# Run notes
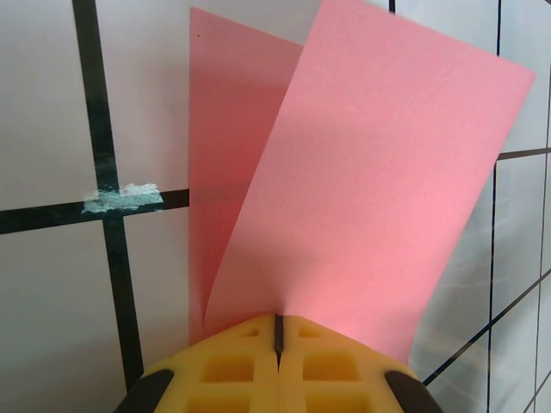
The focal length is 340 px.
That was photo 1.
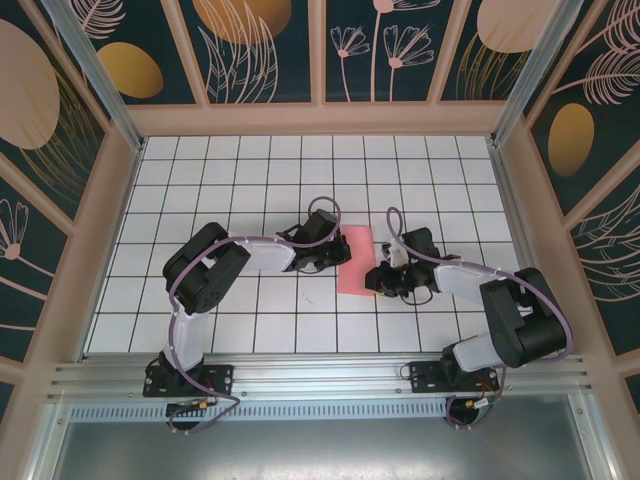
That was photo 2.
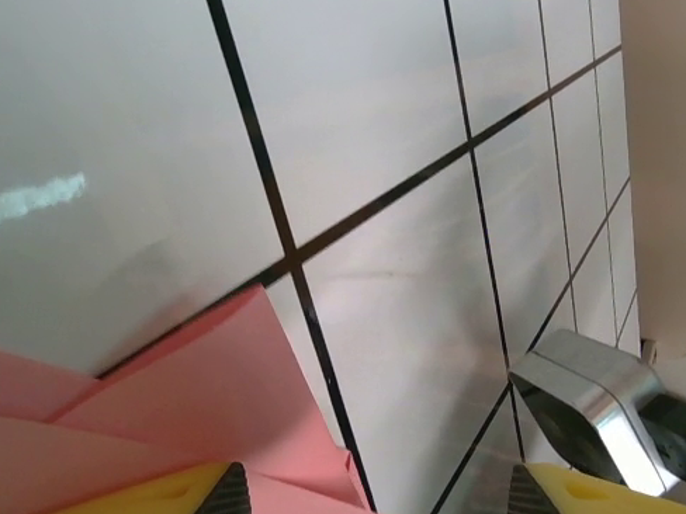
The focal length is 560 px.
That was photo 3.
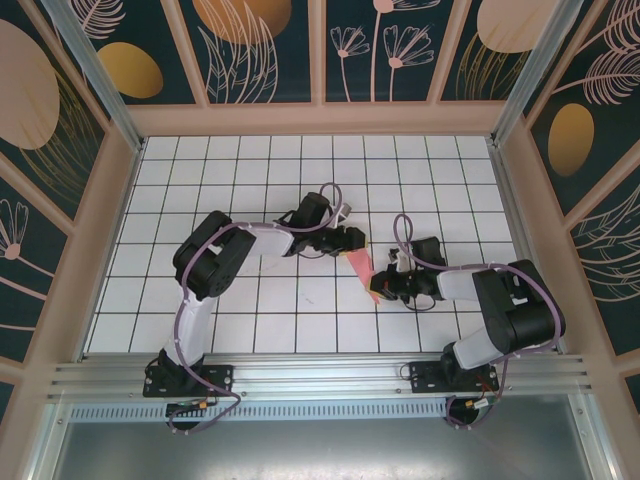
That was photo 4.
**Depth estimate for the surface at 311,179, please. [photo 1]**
Approx. 3.3 inches

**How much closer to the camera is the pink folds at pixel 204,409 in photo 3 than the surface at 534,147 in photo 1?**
5.2 inches

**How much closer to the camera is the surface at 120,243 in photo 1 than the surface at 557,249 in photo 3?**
8.3 inches

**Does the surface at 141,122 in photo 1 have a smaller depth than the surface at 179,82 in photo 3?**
Yes

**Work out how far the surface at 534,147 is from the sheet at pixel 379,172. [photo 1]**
Approx. 8.3 inches

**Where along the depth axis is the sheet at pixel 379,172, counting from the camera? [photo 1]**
Approx. 3.5 inches

